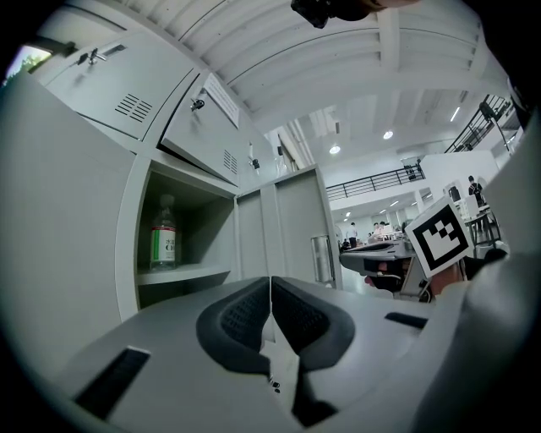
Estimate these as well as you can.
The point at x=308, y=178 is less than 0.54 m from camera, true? Yes.
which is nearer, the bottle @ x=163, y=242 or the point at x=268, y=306 point at x=268, y=306
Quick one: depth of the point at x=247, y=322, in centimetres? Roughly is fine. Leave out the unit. 7
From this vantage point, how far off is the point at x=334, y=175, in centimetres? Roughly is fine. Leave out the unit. 670
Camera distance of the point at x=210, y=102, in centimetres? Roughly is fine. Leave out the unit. 31
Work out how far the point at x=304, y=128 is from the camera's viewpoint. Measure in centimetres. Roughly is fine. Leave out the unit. 464
